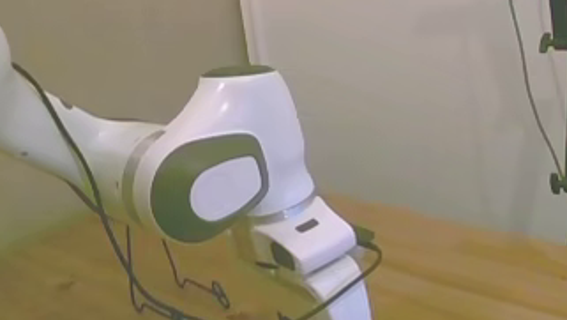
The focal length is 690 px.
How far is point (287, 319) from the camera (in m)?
0.702
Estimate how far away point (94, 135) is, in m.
0.629
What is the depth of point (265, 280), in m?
0.697
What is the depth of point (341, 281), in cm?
60.3
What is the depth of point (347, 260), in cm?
61.6
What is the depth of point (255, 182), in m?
0.586
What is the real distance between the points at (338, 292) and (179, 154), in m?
0.185
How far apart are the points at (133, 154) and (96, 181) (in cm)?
6.2
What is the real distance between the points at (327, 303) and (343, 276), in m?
0.027
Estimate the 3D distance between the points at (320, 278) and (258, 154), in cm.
12.1
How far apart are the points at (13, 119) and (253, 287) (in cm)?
30.9
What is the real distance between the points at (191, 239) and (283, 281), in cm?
14.1
